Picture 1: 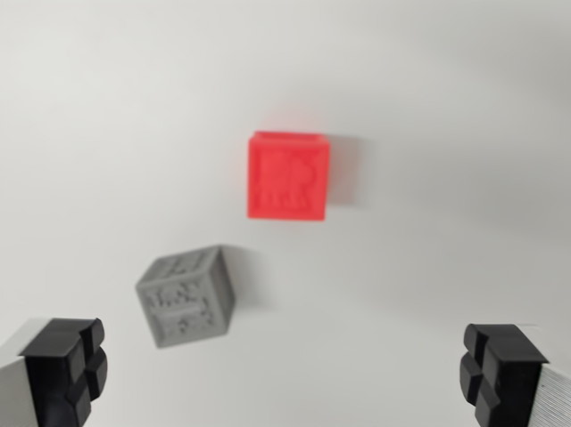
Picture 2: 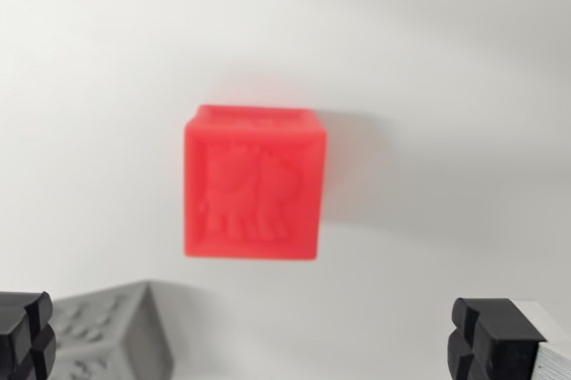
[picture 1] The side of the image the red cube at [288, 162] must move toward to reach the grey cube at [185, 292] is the left.
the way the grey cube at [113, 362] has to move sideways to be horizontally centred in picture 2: right.
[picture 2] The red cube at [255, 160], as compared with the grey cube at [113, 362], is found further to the right in the image.
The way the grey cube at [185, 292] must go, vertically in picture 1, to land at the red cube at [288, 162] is up.
